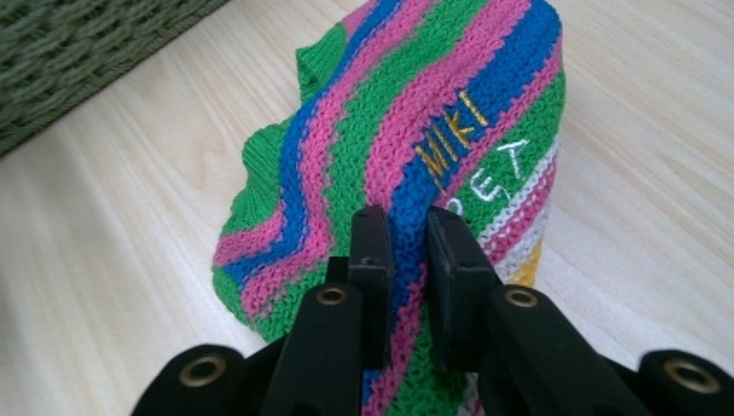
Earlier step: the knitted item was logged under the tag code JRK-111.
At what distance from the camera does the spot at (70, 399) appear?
Approximately 183 mm

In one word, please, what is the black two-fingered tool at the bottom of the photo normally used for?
Gripping

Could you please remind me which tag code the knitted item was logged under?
The knitted item was logged under tag code JRK-111.

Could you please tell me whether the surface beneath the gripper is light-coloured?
Yes, it is.

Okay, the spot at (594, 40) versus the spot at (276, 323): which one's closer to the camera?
The spot at (276, 323)

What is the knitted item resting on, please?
A pale wood-grain surface

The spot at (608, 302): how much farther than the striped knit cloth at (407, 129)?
Approximately 52 mm

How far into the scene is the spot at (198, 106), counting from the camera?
Approximately 224 mm

